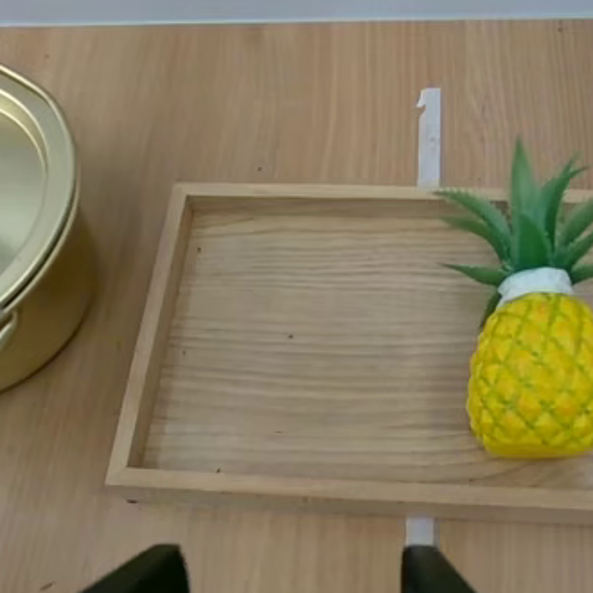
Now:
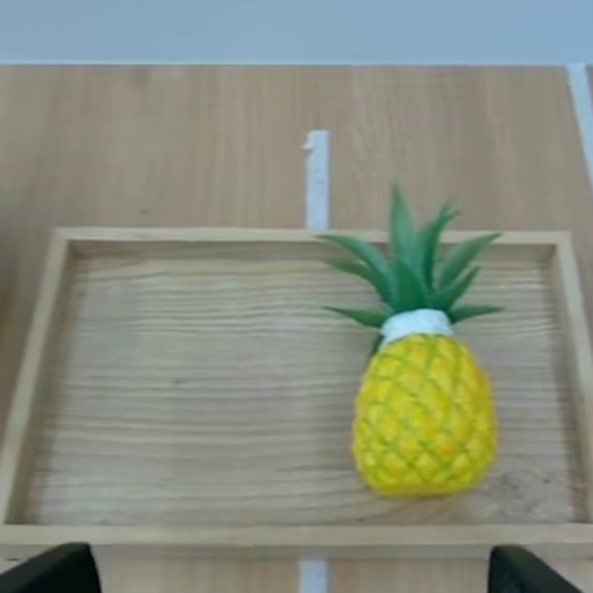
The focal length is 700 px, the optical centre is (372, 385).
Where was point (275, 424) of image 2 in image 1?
[386, 382]
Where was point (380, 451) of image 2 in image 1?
[497, 410]
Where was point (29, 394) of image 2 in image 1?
[150, 343]
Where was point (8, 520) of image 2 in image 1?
[129, 463]
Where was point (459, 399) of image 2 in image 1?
[581, 360]
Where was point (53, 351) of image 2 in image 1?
[171, 303]
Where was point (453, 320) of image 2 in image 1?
[573, 281]
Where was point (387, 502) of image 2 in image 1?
[497, 464]
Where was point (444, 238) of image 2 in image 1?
[566, 196]
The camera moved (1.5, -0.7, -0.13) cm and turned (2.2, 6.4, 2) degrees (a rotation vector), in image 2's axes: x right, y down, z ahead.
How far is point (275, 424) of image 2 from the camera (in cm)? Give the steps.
In image 1: (386, 382)
Lens distortion: small
Without the rotation = (386, 382) rotated by (-2.2, -6.4, -2) degrees = (308, 410)
Shift in x = 308 - 275 = 33 px
Pixels from centre = 308 - 372 = -64 px
Depth = (focal length * move right - pixels from centre * move ahead) / shift = (700 * 1.5 - (-64) * (-0.13)) / 33 = (1050 - 8.32) / 33 = 1041.68 / 33 = 31.6 cm
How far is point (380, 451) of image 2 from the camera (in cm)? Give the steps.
In image 1: (497, 410)
Lens distortion: small
Without the rotation = (497, 410) rotated by (-2.2, -6.4, -2) degrees = (419, 433)
Shift in x = 419 - 380 = 39 px
Pixels from centre = 419 - 372 = 47 px
Depth = (focal length * move right - pixels from centre * move ahead) / shift = (700 * 1.5 - 47 * (-0.13)) / 39 = (1050 - (-6.11)) / 39 = 1056.11 / 39 = 27.1 cm
